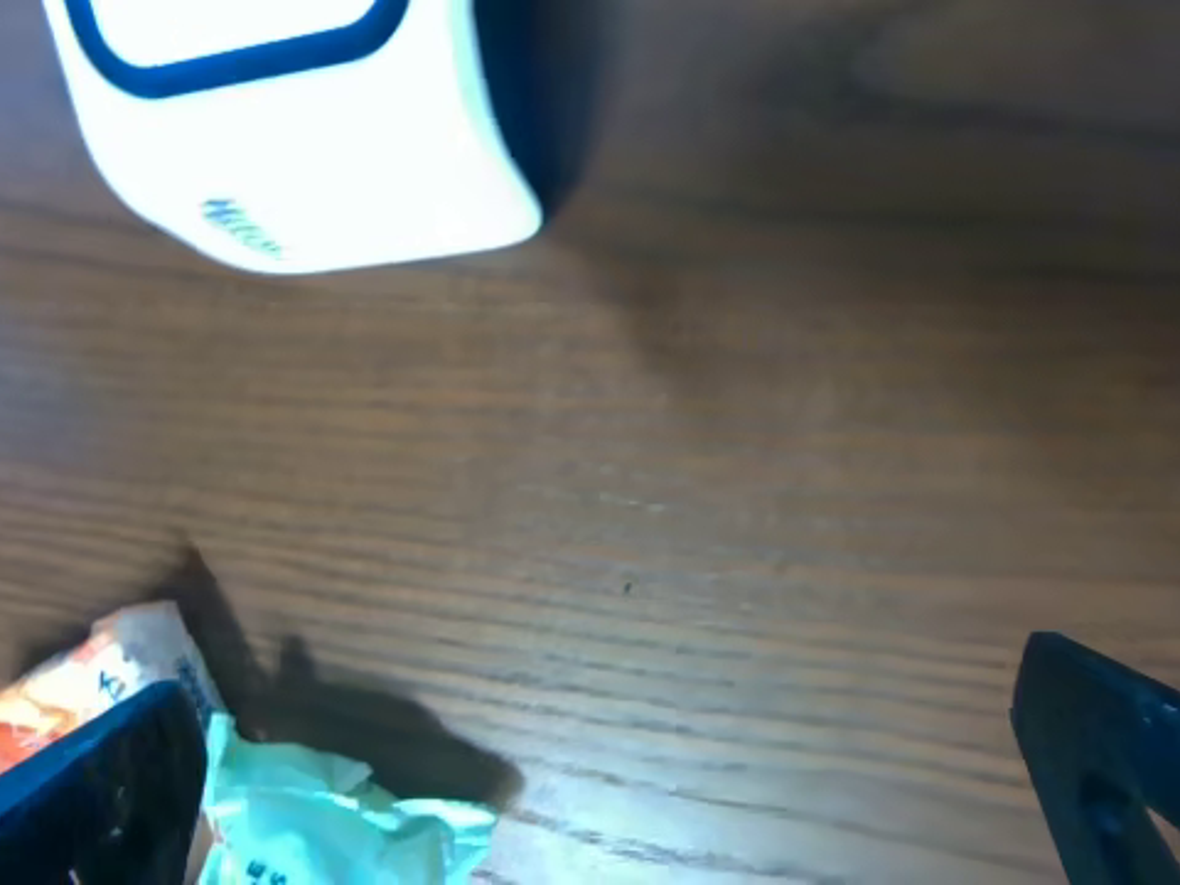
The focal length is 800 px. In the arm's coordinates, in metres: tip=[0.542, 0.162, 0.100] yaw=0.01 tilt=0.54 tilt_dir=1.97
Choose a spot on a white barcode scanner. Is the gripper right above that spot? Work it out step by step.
White barcode scanner: at (291, 133)
Where the gripper would land: (678, 608)
Error right in the image ≈ -0.067 m
Error up in the image ≈ 0.098 m
Image right, in the arm's axes = (cos(yaw), sin(yaw)) = (cos(0.01), sin(0.01)) = (1.000, 0.010)
Image up, in the arm's axes = (-sin(yaw), cos(yaw)) = (-0.010, 1.000)
Move = error right × image right + error up × image up = -0.067 × (1.000, 0.010) + 0.098 × (-0.010, 1.000) = (-0.068, 0.097) m
New position = tip + move = (0.542, 0.162) + (-0.068, 0.097) = (0.474, 0.259) m
Length of the move = √((-0.068)² + 0.097²) = 0.118 m
Lined up (within 0.02 m)? 0.118 ≥ 0.02, so no
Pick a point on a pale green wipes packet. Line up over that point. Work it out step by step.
Pale green wipes packet: at (313, 827)
Where the gripper would land: (678, 608)
Error right in the image ≈ -0.083 m
Error up in the image ≈ -0.050 m
Image right, in the arm's axes = (cos(yaw), sin(yaw)) = (cos(0.01), sin(0.01)) = (1.000, 0.010)
Image up, in the arm's axes = (-sin(yaw), cos(yaw)) = (-0.010, 1.000)
Move = error right × image right + error up × image up = -0.083 × (1.000, 0.010) + (-0.050) × (-0.010, 1.000) = (-0.083, -0.051) m
New position = tip + move = (0.542, 0.162) + (-0.083, -0.051) = (0.459, 0.111) m
Length of the move = √((-0.083)² + (-0.051)²) = 0.097 m
Lined up before the move (within 0.02 m)? 0.097 ≥ 0.02, so no
